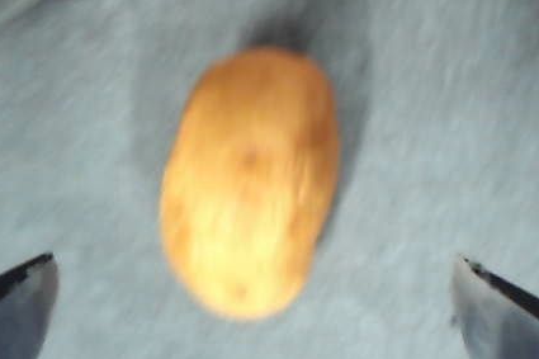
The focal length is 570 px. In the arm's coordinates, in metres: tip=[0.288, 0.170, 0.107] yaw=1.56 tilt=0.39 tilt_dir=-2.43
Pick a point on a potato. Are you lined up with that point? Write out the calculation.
Potato: at (251, 166)
Where the gripper would land: (307, 226)
Offset right in the image: about -0.016 m
Offset up in the image: about 0.020 m
Image right, in the arm's axes = (cos(yaw), sin(yaw)) = (cos(1.56), sin(1.56)) = (0.011, 1.000)
Image up, in the arm's axes = (-sin(yaw), cos(yaw)) = (-1.000, 0.011)
Move = offset right * image right + offset up * image up = -0.016 * (0.011, 1.000) + 0.020 * (-1.000, 0.011) = (-0.020, -0.016) m
Goal = tip + move = (0.288, 0.170) + (-0.020, -0.016) = (0.268, 0.154) m
Distance to move = sqrt((-0.020)^2 + (-0.016)^2) = 0.026 m
Lined up (within 0.02 m)? 0.026 >= 0.02, so no
